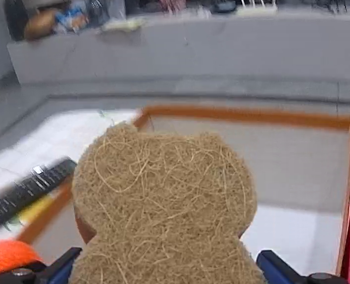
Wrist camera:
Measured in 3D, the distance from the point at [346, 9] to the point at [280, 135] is 1.46 m.
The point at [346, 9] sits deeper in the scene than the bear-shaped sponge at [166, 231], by 1.37 m.
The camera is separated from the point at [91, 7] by 1.92 m.
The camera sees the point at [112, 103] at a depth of 1.74 m.
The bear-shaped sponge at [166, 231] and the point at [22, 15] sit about 2.44 m from each other.
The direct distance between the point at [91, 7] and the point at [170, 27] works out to 0.51 m.
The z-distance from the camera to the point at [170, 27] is 1.73 m.
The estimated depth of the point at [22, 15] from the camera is 2.17 m.
